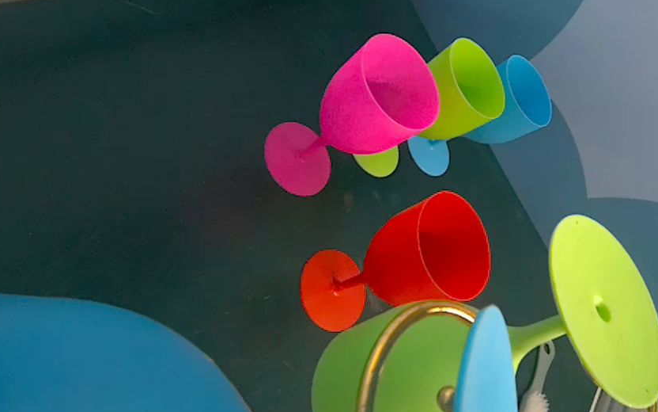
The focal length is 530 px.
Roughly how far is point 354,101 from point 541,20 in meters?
0.420

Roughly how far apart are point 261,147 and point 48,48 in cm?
17.8

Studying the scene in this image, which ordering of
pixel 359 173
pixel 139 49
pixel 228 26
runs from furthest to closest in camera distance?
pixel 359 173 → pixel 228 26 → pixel 139 49

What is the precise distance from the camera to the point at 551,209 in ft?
2.649

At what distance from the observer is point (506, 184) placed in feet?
2.503

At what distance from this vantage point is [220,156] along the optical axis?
1.669ft

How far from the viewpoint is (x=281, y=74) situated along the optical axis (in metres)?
0.573

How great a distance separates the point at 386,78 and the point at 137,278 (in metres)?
0.242

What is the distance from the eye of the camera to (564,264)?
0.649ft

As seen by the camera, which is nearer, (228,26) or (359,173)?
(228,26)

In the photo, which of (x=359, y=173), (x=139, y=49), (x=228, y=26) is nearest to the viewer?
(x=139, y=49)

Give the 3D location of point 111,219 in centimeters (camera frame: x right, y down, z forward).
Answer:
(-15.3, 0.6, 44.3)

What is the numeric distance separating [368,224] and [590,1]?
406mm

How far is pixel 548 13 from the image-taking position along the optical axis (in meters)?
0.679

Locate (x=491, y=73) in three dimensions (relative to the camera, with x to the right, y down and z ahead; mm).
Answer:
(171, -128, 528)

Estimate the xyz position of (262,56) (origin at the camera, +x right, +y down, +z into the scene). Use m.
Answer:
(-0.063, -0.143, 0.565)

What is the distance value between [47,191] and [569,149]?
0.640 m

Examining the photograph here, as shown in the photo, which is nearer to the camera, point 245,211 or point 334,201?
point 245,211

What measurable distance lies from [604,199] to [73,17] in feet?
2.242

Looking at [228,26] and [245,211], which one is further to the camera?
[228,26]

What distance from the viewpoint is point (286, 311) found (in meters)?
0.502

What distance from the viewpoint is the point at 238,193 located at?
1.667 ft

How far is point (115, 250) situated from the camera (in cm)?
43.9
